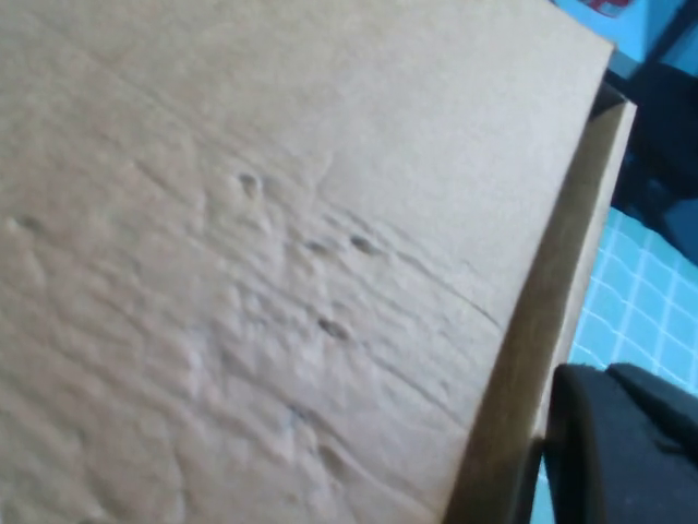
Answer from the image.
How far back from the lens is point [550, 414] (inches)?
The camera is 4.3 inches from point [550, 414].
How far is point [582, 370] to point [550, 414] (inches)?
Approximately 0.4 inches.
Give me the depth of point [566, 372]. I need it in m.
About 0.108 meters.
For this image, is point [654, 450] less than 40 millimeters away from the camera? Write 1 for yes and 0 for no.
0
